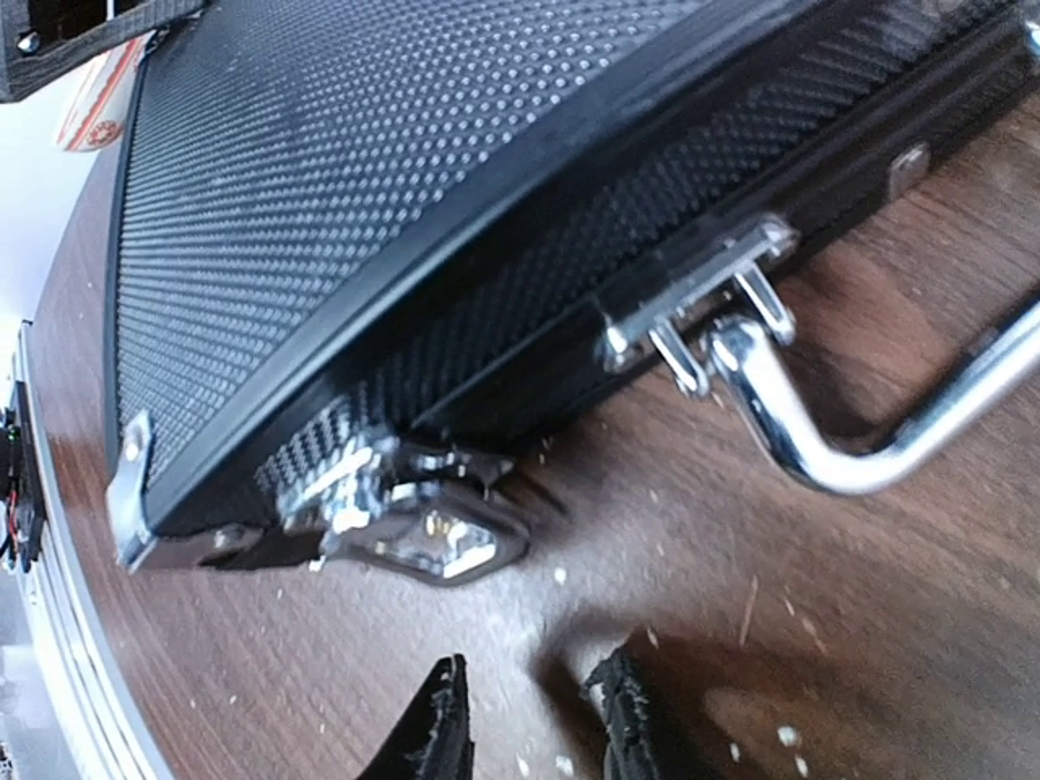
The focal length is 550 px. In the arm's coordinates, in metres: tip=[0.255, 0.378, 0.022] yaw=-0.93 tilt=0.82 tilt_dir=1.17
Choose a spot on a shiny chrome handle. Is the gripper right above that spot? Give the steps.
Shiny chrome handle: at (745, 358)
Spot straight below the gripper: (560, 669)
Offset right in the picture ≈ 0.042 m
Offset up in the picture ≈ 0.050 m
Picture right, in the arm's axes = (cos(yaw), sin(yaw)) = (cos(-0.93), sin(-0.93)) = (0.598, -0.802)
Picture up, in the arm's axes = (-sin(yaw), cos(yaw)) = (0.802, 0.598)
Move = offset right × picture right + offset up × picture up = 0.042 × (0.598, -0.802) + 0.050 × (0.802, 0.598) = (0.065, -0.004) m
New position = tip + move = (0.255, 0.378) + (0.065, -0.004) = (0.320, 0.374) m
Distance to move = √(0.065² + (-0.004)²) = 0.065 m
Lined up (within 0.02 m)? 0.065 ≥ 0.02, so no
